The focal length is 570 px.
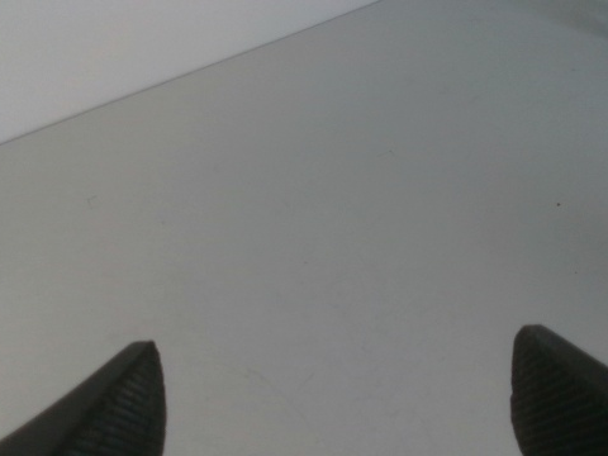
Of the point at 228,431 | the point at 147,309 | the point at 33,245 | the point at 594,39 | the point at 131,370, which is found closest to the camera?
the point at 131,370

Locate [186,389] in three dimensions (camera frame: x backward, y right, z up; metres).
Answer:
(-0.417, -0.084, -0.116)

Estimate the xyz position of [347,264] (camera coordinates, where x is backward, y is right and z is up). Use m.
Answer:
(-0.470, 0.036, -0.030)

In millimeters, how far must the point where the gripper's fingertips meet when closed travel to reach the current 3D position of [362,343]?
313

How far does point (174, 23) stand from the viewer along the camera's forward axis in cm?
59.1

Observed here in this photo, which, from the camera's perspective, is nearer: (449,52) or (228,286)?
(228,286)

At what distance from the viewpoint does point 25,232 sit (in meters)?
0.520

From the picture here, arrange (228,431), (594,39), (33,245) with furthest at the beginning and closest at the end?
(594,39), (33,245), (228,431)

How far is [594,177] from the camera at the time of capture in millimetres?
501

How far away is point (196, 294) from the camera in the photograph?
46.5 centimetres

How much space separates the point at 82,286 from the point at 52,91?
221 millimetres

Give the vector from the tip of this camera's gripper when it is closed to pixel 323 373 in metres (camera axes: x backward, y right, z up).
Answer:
(-0.296, 0.005, -0.074)

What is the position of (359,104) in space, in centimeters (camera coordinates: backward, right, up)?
(-58.7, 5.7, 12.7)

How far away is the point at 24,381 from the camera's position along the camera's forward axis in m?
0.432

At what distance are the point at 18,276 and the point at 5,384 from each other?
9.7cm

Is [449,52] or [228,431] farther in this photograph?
[449,52]

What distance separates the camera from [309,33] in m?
0.667

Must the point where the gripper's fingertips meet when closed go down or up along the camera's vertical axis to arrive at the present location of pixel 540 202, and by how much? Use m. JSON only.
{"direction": "up", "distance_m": 0.054}

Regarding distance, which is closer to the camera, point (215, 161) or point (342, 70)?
point (215, 161)

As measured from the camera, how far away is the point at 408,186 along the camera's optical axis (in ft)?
1.689

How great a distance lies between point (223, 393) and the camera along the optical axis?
41.2 centimetres

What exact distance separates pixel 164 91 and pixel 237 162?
142 millimetres

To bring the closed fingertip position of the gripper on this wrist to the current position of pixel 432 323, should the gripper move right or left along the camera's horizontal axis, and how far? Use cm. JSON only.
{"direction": "right", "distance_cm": 8.8}

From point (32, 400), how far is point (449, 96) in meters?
0.458

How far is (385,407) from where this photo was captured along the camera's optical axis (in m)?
0.395

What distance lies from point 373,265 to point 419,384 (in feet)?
0.346

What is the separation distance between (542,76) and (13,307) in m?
0.540
